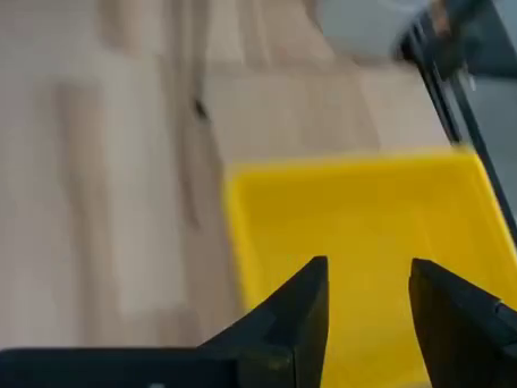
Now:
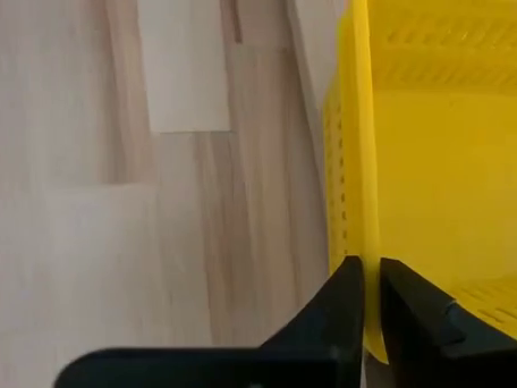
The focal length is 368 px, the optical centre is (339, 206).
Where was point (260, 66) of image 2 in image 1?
[218, 245]
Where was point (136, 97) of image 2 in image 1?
[115, 288]
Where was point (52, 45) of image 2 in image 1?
[49, 259]
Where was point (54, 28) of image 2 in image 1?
[51, 245]
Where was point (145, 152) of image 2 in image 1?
[121, 335]
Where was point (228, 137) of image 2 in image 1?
[193, 310]
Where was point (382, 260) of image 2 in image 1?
on the gripper
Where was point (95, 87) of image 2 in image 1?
[81, 287]
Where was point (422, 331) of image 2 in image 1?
on the gripper
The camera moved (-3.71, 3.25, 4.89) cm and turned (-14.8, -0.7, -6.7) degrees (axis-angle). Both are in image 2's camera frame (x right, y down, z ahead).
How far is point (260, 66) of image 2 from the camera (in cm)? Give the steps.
Match in image 1: (218, 245)
Lens distortion: small
Corrected for the turn = (218, 245) rotated by (14.8, 0.7, 6.7) degrees = (224, 135)
Shift in y = 135 - 66 = 69 px
Pixels from centre = 135 - 206 = -71 px
Depth = (focal length · move down - pixels from centre · move ahead) / shift = (368 · 3.25 - (-71) · 4.89) / 69 = (1196 - (-347.19)) / 69 = 1543.19 / 69 = 22.4 cm
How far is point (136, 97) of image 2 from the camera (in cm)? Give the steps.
Match in image 1: (115, 288)
Lens distortion: small
Corrected for the turn = (115, 288) rotated by (14.8, 0.7, 6.7) degrees = (122, 166)
Shift in y = 166 - 97 = 69 px
Pixels from centre = 166 - 206 = -40 px
Depth = (focal length · move down - pixels from centre · move ahead) / shift = (368 · 3.25 - (-40) · 4.89) / 69 = (1196 - (-195.6)) / 69 = 1391.6 / 69 = 20.2 cm
